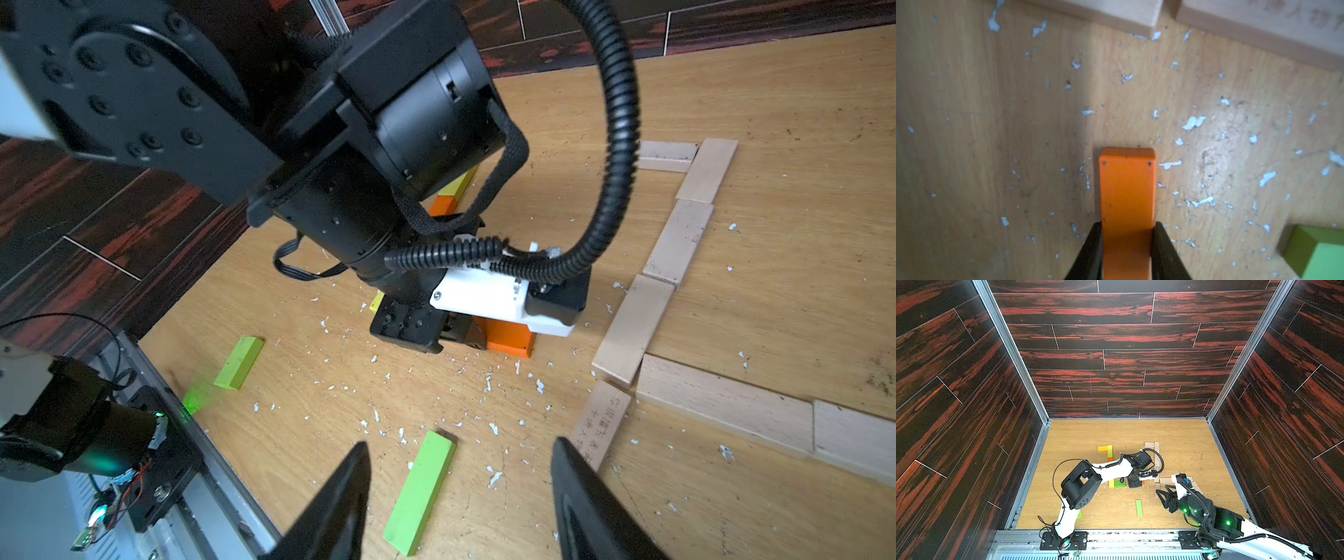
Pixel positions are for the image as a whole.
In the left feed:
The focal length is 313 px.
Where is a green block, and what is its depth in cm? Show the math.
Location: (421, 490)
Endpoints: (404, 484), (437, 498)
Apparent size = √((437 - 404)² + (498 - 484)²) = 36 px
Physical size ≈ 2.7 cm
Distance from the camera = focal length × physical size / apparent size = 313 × 2.7 / 36 = 23.5 cm
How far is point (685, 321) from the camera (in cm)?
25.3
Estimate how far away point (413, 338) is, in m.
0.209
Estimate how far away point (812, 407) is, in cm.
19.0
